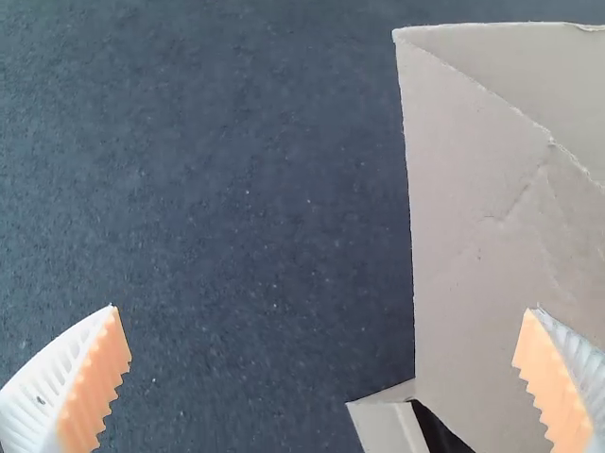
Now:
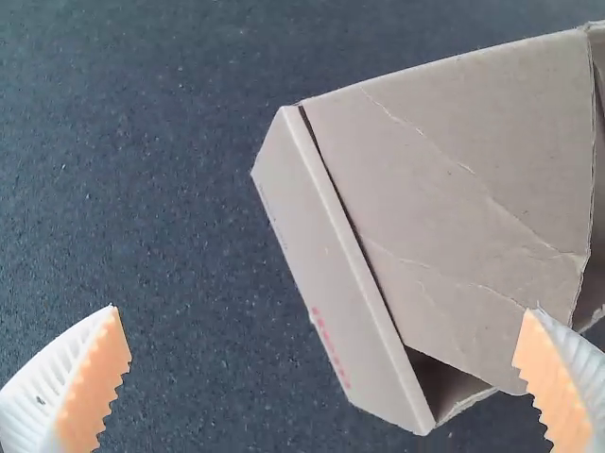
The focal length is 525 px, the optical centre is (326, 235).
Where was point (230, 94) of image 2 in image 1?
[326, 319]
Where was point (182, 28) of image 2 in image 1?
[274, 236]
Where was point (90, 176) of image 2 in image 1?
[183, 395]
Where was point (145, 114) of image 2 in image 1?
[238, 336]
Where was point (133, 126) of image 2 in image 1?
[227, 348]
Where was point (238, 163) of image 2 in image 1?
[334, 392]
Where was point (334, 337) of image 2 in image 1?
out of view
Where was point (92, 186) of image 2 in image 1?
[185, 405]
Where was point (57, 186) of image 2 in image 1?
[148, 400]
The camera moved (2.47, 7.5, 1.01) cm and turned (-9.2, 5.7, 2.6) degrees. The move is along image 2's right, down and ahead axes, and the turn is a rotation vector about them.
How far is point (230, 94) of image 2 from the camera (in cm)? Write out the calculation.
Same point in image 1: (326, 319)
Lens distortion: too large to triangulate
Estimated depth ≈ 26.5 cm
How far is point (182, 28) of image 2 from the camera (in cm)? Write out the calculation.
Same point in image 1: (274, 236)
Lens distortion: too large to triangulate
Estimated depth ≈ 26.5 cm
